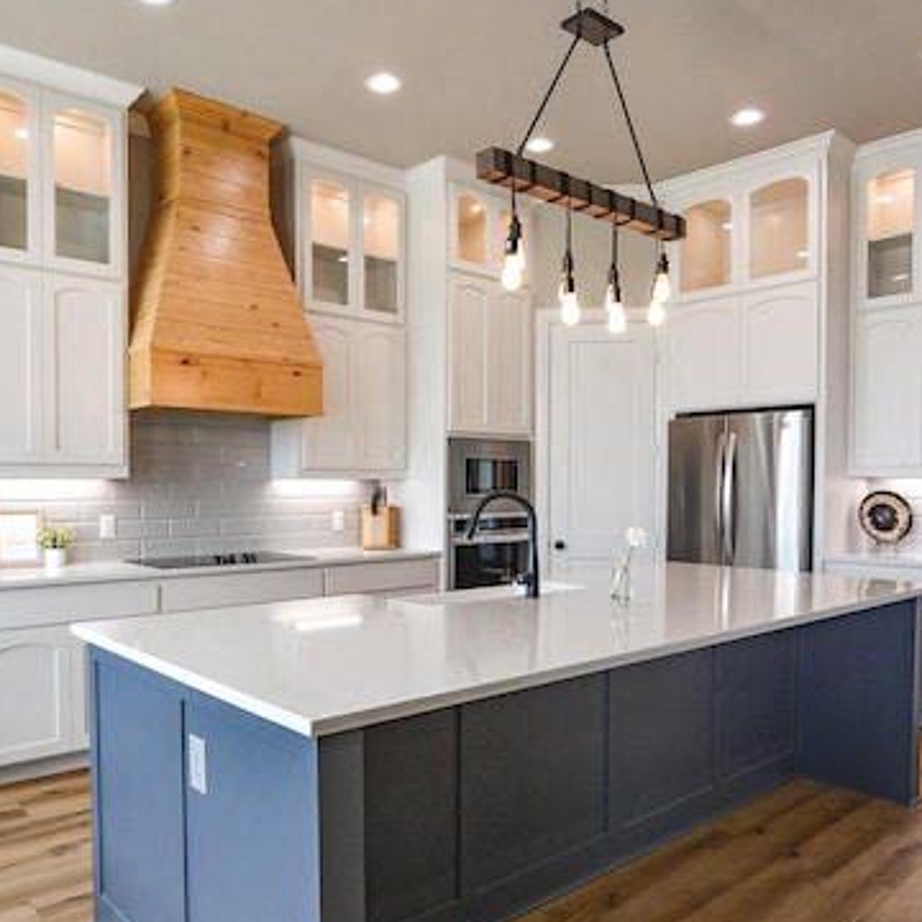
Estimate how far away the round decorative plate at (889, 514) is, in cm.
453.9
